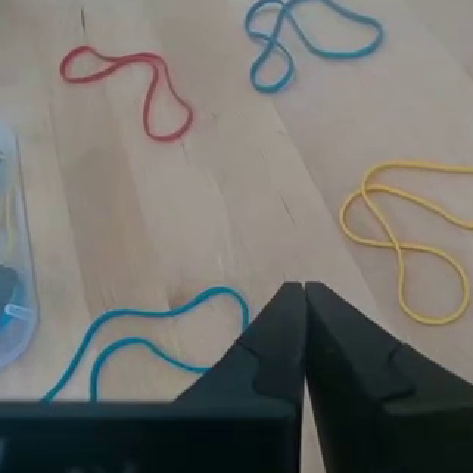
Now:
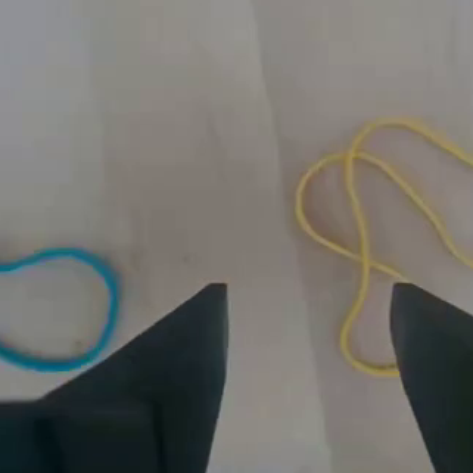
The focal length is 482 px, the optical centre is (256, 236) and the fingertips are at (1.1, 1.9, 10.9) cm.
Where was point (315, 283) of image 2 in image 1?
[367, 267]
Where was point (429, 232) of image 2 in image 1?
[435, 216]
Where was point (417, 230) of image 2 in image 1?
[425, 217]
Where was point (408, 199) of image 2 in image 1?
[411, 201]
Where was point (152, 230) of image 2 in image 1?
[260, 264]
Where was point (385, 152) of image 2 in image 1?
[387, 181]
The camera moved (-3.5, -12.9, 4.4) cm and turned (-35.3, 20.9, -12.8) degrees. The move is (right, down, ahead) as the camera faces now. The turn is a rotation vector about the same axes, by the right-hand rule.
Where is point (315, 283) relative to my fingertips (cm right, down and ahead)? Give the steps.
Match in image 1: (367, 267)
Lens distortion: small
Corrected for the turn = (367, 267) rotated by (35.3, -20.9, 12.8) degrees = (215, -52)
Shift in y = -52 - 283 = -335 px
Pixels from centre = -52 - 236 = -288 px
Depth = (focal length * move down - pixels from centre * move ahead) / shift = (482 * (-12.9) - (-288) * 4.4) / (-335) = (-6217.8 - (-1267.2)) / (-335) = -4950.6 / (-335) = 14.8 cm
Right of the camera = (x - centre x) * depth / focal length = (315 - 256) * 14.8 / 482 = 1.8 cm
Down from the camera = (y - centre y) * depth / focal length = (283 - 236) * 14.8 / 482 = 1.4 cm
Offset = (right, down, depth) - fingertips = (1.8, 1.4, 14.8) - (1.1, 1.9, 10.9) = (0.7, -0.5, 3.9) cm
If I closed now, would that point be between the fingertips? no
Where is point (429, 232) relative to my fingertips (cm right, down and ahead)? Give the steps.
Match in image 1: (435, 216)
Lens distortion: small
Corrected for the turn = (435, 216) rotated by (35.3, -20.9, 12.8) degrees = (303, -90)
Shift in y = -90 - 232 = -322 px
Pixels from centre = -90 - 236 = -326 px
Depth = (focal length * move down - pixels from centre * move ahead) / shift = (482 * (-12.9) - (-326) * 4.4) / (-322) = (-6217.8 - (-1434.4)) / (-322) = -4783.4 / (-322) = 14.9 cm
Right of the camera = (x - centre x) * depth / focal length = (429 - 256) * 14.9 / 482 = 5.3 cm
Down from the camera = (y - centre y) * depth / focal length = (232 - 236) * 14.9 / 482 = -0.1 cm
Offset = (right, down, depth) - fingertips = (5.3, -0.1, 14.9) - (1.1, 1.9, 10.9) = (4.2, -2.0, 4.0) cm
If I closed now, would that point be between the fingertips? no
